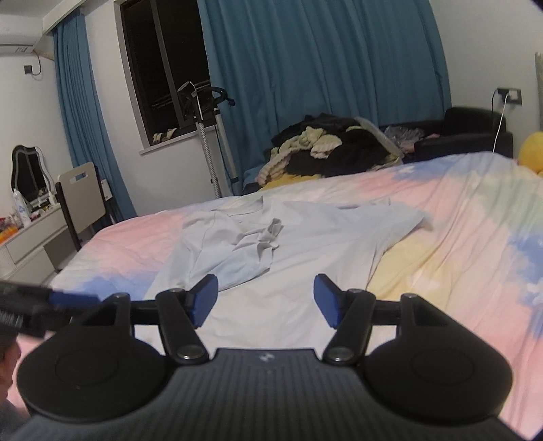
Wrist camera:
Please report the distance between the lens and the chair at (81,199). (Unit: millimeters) ~1135 mm.
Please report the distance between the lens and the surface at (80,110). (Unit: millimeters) ~1510 mm.
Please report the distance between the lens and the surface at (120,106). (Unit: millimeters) ~1610 mm.
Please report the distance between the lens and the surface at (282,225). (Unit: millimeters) ~526 mm.
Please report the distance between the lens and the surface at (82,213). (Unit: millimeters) ~1142 mm.
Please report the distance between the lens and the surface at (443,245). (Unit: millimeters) ~351 mm.
